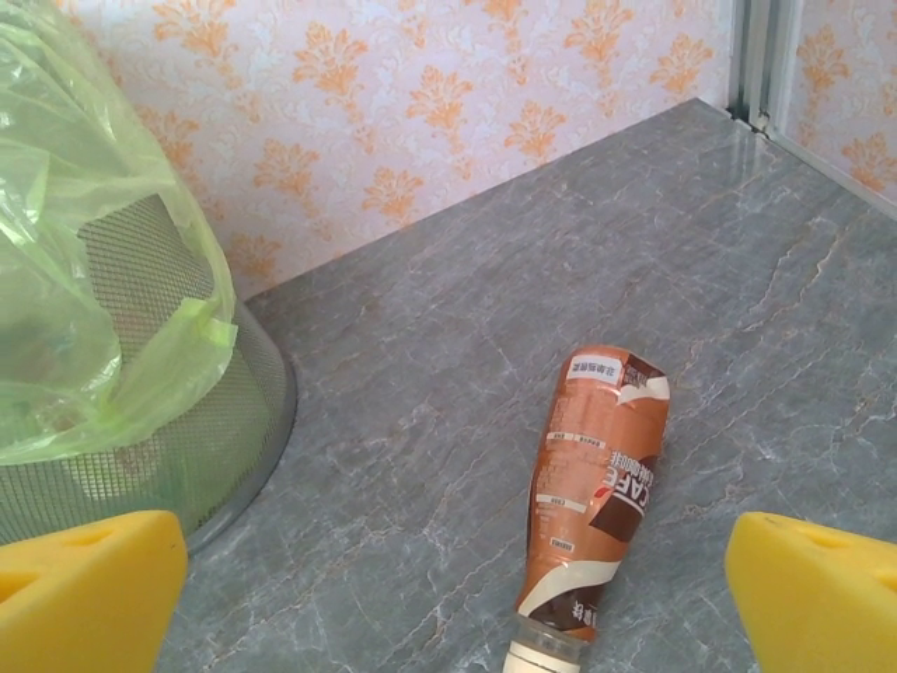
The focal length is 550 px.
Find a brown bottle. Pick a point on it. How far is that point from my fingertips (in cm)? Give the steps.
Where the fingertips would meet: at (456, 538), depth ≈ 9.3 cm
Brown bottle: at (599, 484), depth ≈ 25.0 cm
Ahead = object depth - fingertip depth = 25.0 - 9.3 = 15.7 cm
Right of the fingertips ≈ 6.6 cm
Down from the fingertips ≈ 3.5 cm
Straight-line distance = sqrt(ahead^2 + right^2 + down^2) = sqrt(15.7^2 + 6.6^2 + 3.5^2) = 17.4 cm
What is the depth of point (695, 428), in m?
0.31
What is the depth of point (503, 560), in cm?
29.5
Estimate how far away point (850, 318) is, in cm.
32.2
